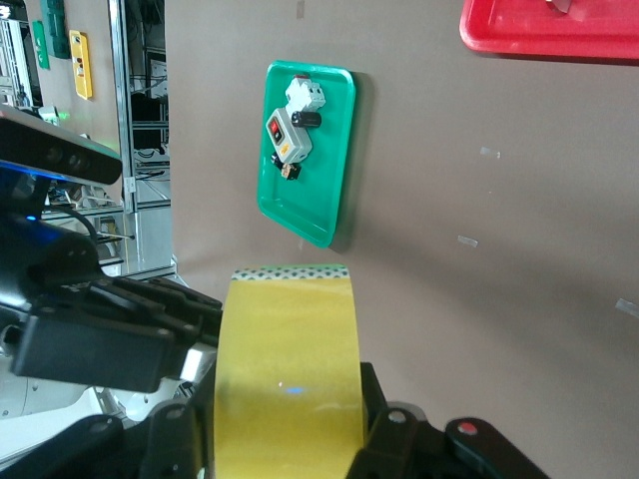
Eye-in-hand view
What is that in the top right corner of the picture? Part of a red tray
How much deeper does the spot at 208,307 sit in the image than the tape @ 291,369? Approx. 10.7 cm.
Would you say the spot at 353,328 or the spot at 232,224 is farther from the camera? The spot at 232,224.
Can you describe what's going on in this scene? A robot's wrist camera looks down on a brownish-grey surface, with a wide yellow piece edged in dotted green and white near the gripper at the bottom. A green tray holding a few small grey, white and black parts lies further up, and part of a red tray shows at the edge. On the left are dark robot hardware and a metal frame with equipment behind it.
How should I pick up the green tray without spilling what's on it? Hold opposite rims and keep it level
